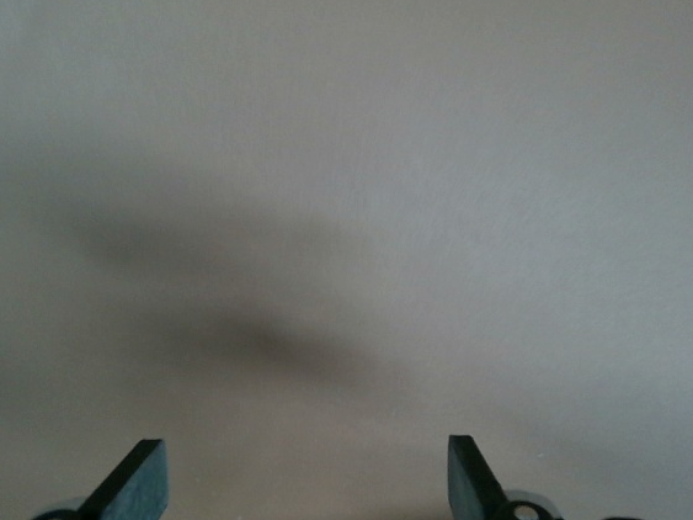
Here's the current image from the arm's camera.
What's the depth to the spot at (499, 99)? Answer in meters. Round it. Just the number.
0.25
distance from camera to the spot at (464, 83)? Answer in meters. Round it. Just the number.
0.25
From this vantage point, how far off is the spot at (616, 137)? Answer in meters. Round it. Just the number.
0.25
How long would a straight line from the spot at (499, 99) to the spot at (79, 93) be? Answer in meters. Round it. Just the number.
0.21
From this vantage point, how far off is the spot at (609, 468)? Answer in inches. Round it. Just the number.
11
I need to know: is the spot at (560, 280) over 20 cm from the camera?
yes
